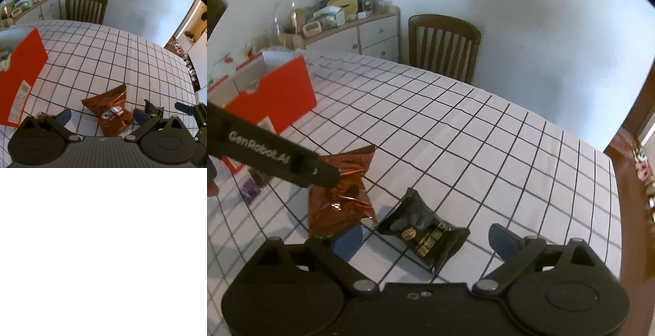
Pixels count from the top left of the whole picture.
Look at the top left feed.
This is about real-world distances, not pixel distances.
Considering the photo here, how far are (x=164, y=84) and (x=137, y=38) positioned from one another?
197 mm

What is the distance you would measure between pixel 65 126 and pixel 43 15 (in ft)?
2.866

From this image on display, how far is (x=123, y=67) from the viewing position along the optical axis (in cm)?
25.1

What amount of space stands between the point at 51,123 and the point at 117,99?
0.377ft

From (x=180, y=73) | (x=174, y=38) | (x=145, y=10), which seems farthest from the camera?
(x=174, y=38)

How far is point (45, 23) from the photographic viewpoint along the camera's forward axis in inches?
11.92

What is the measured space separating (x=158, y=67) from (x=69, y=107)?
11.19 inches

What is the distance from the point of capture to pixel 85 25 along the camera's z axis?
0.311m

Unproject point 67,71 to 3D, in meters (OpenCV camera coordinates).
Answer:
(-0.085, -0.036, 0.222)

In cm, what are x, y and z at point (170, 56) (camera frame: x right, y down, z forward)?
(28.3, -12.1, 31.7)

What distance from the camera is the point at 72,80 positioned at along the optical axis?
215 millimetres

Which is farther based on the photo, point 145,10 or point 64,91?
point 145,10

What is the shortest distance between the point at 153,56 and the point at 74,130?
1.063ft

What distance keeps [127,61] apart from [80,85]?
14.6cm

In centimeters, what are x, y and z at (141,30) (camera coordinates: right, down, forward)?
(40.7, -59.1, 84.0)

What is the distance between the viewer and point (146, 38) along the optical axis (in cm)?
91.5

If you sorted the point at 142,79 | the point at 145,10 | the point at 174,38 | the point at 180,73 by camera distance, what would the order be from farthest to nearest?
the point at 174,38 > the point at 145,10 > the point at 180,73 > the point at 142,79

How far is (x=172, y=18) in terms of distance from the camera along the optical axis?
58.3cm

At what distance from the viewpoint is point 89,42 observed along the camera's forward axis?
27.3cm

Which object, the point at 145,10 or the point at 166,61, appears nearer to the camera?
the point at 166,61

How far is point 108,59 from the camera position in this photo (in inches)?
10.00

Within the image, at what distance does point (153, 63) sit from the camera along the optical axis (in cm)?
27.8
